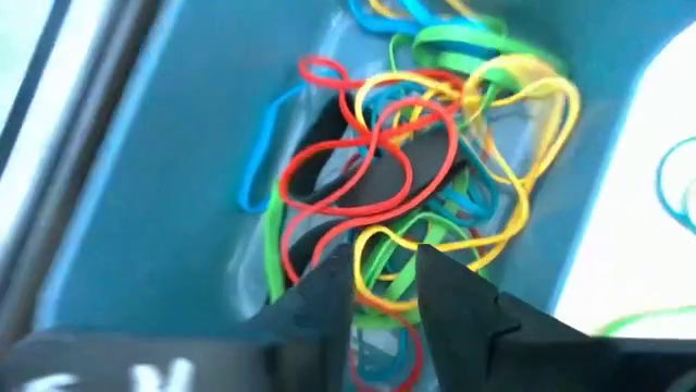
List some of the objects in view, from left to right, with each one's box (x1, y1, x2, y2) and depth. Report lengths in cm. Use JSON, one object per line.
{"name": "blue plastic bin", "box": [35, 0, 696, 335], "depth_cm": 12.8}
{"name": "blue rubber band", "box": [237, 83, 306, 213], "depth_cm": 16.4}
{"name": "green rubber band", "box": [263, 181, 285, 303], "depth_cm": 15.5}
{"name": "black plastic part", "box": [284, 219, 343, 287], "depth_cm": 14.6}
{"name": "black plastic part", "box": [288, 94, 353, 204], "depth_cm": 15.9}
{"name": "black plastic part", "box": [337, 130, 468, 207], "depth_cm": 14.1}
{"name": "blue rubber band", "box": [348, 0, 422, 36], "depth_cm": 17.2}
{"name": "green rubber band", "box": [353, 171, 480, 329], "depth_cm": 14.7}
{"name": "yellow rubber band", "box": [353, 54, 581, 311], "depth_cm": 15.1}
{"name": "blue rubber band", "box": [358, 329, 411, 385], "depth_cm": 15.3}
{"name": "green rubber band", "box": [412, 25, 567, 91], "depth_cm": 16.3}
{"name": "blue rubber band", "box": [426, 139, 499, 228], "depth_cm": 15.0}
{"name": "green rubber band", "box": [598, 305, 696, 336], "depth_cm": 14.6}

